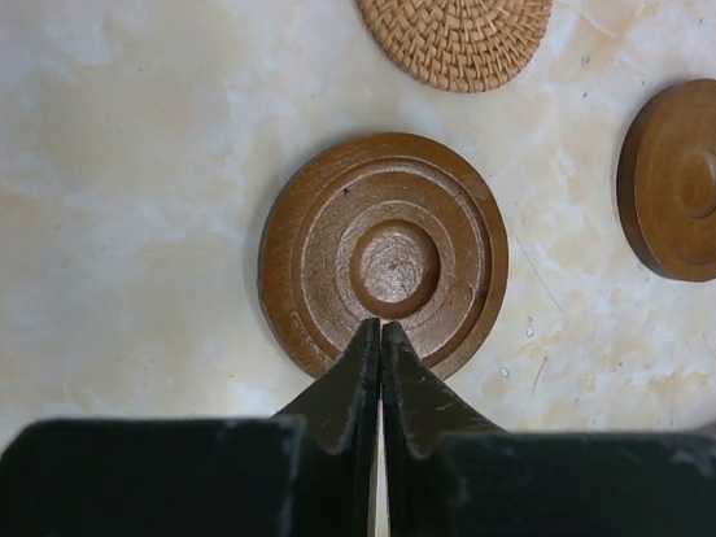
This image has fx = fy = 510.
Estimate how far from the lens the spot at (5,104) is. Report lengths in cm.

16 centimeters, roughly.

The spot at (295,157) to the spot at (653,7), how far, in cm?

Just about 21 centimeters.

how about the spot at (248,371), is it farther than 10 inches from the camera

No

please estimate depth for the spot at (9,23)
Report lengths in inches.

The camera is 6 inches from the spot at (9,23).

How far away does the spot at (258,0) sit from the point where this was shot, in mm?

It's roughly 187 millimeters from the lens.

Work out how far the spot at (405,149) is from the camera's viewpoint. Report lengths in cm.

I'd estimate 20 centimeters.

